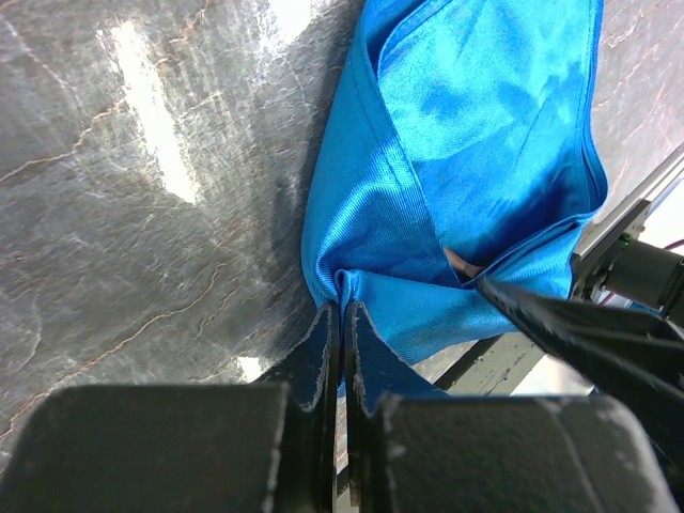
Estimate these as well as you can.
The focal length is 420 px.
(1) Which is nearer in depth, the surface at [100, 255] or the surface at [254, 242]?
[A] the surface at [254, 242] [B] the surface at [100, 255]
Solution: B
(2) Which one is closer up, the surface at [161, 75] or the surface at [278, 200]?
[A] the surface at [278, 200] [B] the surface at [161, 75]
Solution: B
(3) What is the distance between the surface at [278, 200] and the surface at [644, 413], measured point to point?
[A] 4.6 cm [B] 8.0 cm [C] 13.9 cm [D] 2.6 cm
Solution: C
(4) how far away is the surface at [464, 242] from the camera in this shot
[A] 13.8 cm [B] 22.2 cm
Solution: B
